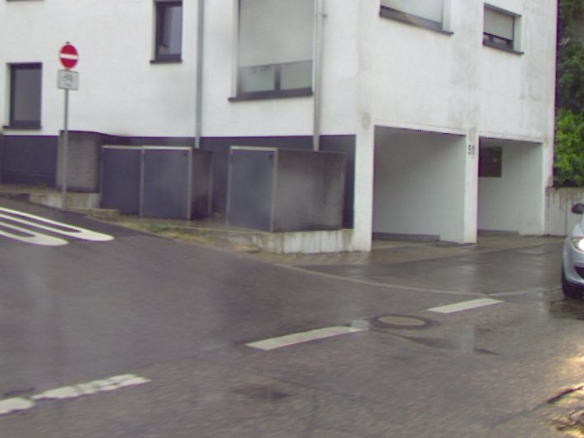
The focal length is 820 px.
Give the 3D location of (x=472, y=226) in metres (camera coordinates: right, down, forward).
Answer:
(3.54, 0.12, 18.02)

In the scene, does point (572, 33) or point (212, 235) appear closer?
point (212, 235)

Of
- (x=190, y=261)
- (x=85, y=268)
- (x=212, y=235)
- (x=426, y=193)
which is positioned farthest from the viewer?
(x=426, y=193)

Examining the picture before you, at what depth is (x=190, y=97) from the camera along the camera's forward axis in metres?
16.7

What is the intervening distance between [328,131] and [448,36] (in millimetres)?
3597

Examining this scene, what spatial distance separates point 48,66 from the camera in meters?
17.1

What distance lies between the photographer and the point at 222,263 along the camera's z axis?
1077cm

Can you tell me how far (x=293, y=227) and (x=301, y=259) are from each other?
0.88 m

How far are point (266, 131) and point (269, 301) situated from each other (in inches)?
282

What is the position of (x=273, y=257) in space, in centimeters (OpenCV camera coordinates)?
(-28, 52, 1193)

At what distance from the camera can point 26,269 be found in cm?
885

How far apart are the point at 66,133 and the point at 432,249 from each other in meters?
6.84

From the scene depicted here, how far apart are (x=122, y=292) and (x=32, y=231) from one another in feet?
10.9

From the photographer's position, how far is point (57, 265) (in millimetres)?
9201

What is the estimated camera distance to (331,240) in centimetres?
1393

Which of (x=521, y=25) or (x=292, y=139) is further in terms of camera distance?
(x=521, y=25)

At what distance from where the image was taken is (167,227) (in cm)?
1287

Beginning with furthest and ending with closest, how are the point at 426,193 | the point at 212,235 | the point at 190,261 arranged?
the point at 426,193, the point at 212,235, the point at 190,261

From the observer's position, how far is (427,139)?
18.4m

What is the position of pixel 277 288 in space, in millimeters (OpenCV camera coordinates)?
(-189, 764, 9676)

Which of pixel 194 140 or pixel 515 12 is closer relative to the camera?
pixel 194 140

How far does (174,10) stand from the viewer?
1990 centimetres

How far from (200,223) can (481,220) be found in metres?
10.6
